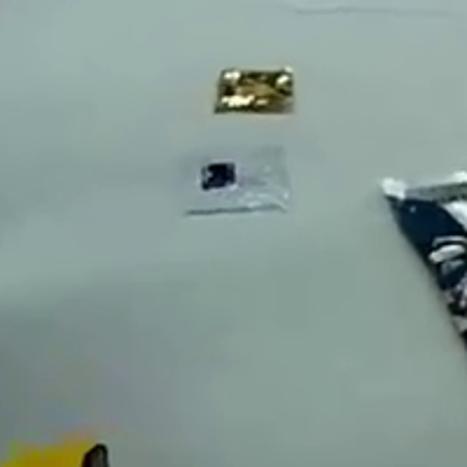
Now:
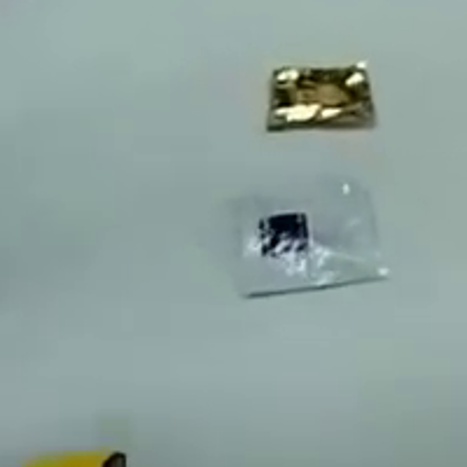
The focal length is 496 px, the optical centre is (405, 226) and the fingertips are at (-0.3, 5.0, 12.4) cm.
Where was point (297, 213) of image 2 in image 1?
[229, 163]
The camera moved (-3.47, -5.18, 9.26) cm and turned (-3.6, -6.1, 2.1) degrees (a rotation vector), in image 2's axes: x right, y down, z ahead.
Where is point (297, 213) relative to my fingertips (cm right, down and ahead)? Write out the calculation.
In image 1: (229, 163)
Lens distortion: large, but it has little effect on this depth
Without the rotation = (229, 163) rotated by (3.6, 6.1, -2.1) degrees = (282, 139)
Disparity in y = 139 - 213 = -74 px
Pixels from centre = 139 - 226 = -87 px
Depth = (focal length × move down - pixels from centre × move ahead) / disparity = (496 × (-5.18) - (-87) × 9.26) / (-74) = (-2569.28 - (-805.62)) / (-74) = -1763.66 / (-74) = 23.8 cm
Right of the camera = (x - centre x) × depth / focal length = (297 - 405) × 23.8 / 496 = -5.2 cm
Down from the camera = (y - centre y) × depth / focal length = (213 - 226) × 23.8 / 496 = -0.6 cm
From the fingertips = (right, down, depth) - fingertips = (-5.2, -0.6, 23.8) - (-0.3, 5.0, 12.4) = (-4.9, -5.6, 11.4) cm
Would the fingertips close on that exact spot? no
